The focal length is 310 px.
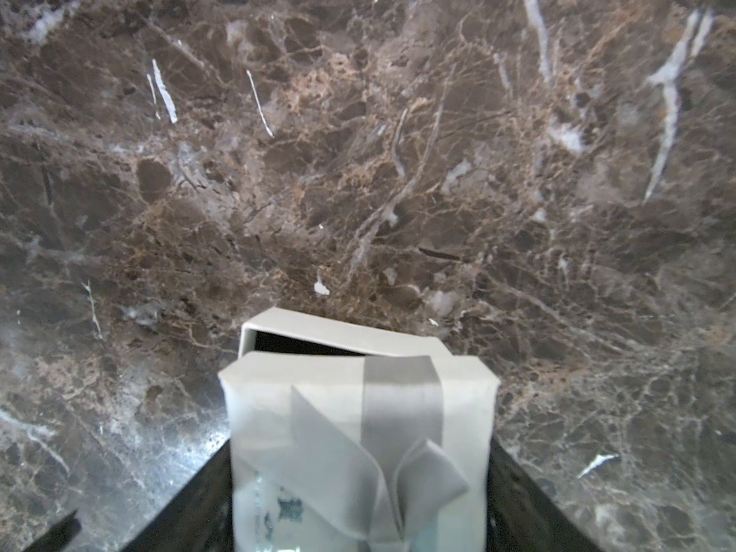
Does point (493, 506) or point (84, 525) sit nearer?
point (493, 506)

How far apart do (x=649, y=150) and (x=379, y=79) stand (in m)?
0.11

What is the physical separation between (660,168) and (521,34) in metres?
0.07

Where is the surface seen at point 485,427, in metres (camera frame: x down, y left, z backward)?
(0.035, -0.029, -0.078)

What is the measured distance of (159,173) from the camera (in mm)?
131

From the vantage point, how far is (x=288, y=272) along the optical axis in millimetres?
133

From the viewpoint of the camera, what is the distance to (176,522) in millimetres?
62

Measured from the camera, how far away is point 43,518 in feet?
0.46

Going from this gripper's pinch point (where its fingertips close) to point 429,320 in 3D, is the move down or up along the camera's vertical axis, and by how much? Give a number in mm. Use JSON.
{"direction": "up", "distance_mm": 33}

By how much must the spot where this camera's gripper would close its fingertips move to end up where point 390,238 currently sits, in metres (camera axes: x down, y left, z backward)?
(-0.065, -0.012, -0.036)

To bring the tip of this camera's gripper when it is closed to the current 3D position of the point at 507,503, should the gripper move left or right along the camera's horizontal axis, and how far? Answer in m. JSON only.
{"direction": "right", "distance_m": 0.035}

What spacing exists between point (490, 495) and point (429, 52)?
0.477 feet

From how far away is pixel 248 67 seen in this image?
0.13m

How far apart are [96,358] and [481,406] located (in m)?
0.16

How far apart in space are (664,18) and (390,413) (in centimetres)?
17.6

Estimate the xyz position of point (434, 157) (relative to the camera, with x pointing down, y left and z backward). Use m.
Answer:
(-0.046, -0.027, -0.130)

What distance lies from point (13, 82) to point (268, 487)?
0.19 meters

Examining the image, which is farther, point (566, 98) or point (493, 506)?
point (566, 98)

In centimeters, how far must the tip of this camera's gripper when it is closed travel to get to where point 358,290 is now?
5.8

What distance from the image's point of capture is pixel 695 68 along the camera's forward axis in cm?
12.6

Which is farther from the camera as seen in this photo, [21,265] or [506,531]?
[21,265]

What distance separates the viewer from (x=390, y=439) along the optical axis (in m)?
0.08

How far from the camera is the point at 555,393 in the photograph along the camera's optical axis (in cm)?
13.4

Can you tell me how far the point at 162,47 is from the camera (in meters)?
0.13

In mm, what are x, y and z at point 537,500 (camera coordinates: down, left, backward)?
(46, -37, -69)
